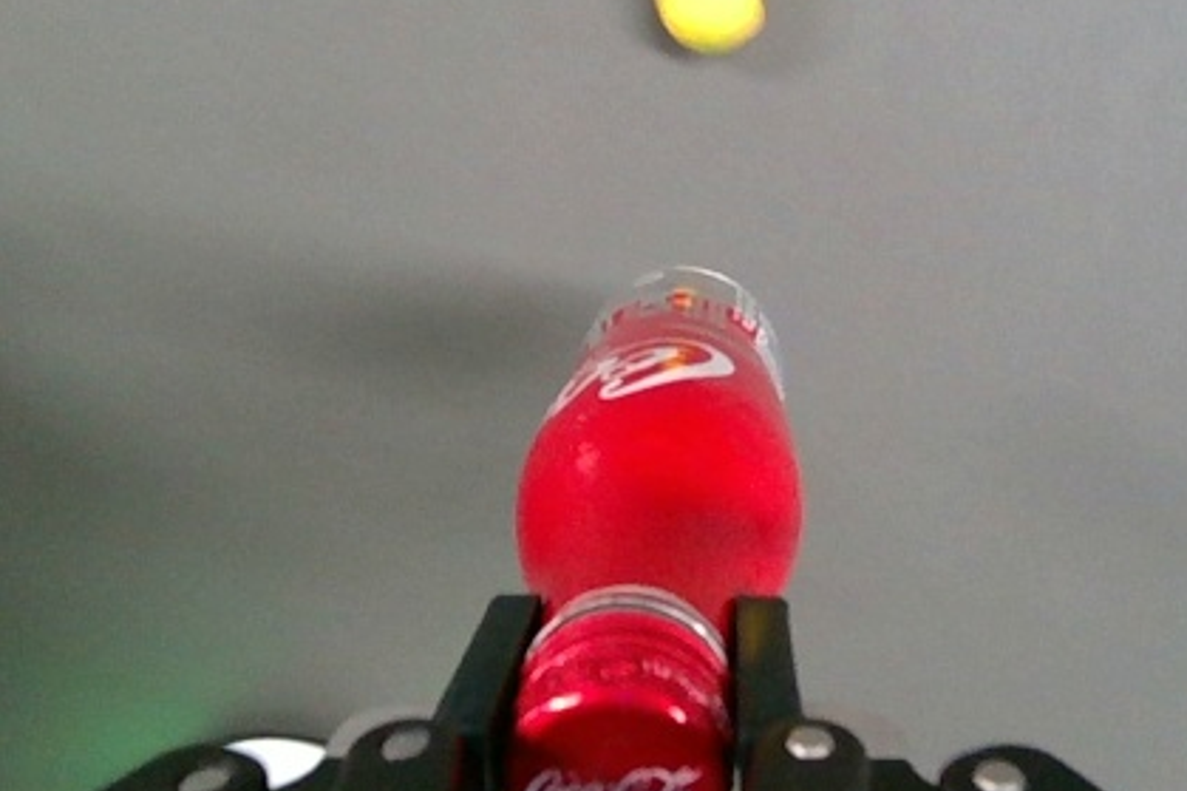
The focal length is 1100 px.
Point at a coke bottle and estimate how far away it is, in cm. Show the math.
Location: (661, 489)
Edge pixels: (526, 571), (787, 580)
Size in the image = √((787 - 526)² + (580 - 571)²) = 261 px
True size ≈ 3.8 cm
Depth = focal length · true size / size in the image = 1100 · 3.8 / 261 = 16.0 cm
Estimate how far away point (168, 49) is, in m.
0.484
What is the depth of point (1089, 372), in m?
0.522
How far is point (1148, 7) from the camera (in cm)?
47.6
